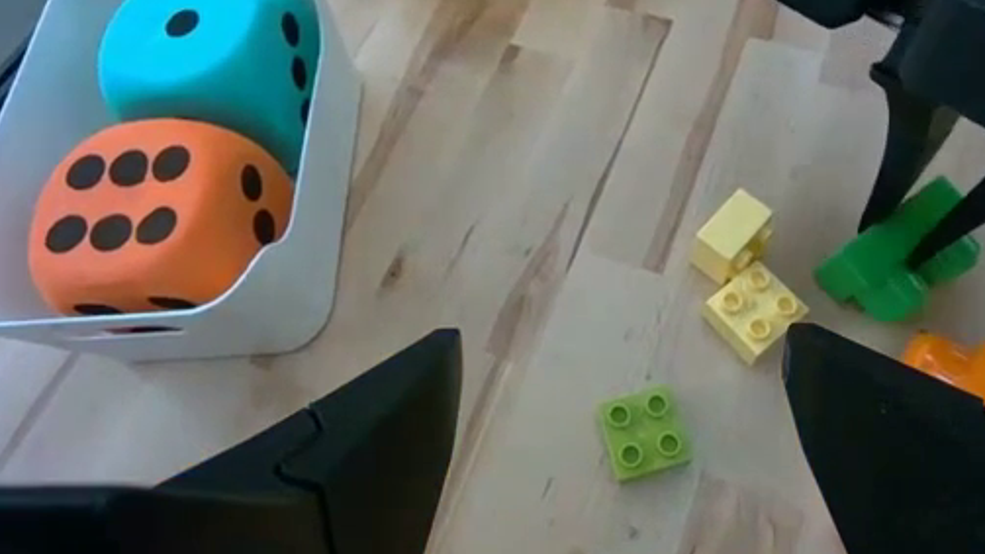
- If the green block near (645,433) were shoved to the left across the picture, would it head toward the middle or the edge?
- the middle
- Would nudging the green block near (645,433) rightward in the camera's view give it more room from the blue block near (210,49)?
- yes
- Shifting the gripper to the camera's right: is that moving closer to the blue block near (210,49)?
- no
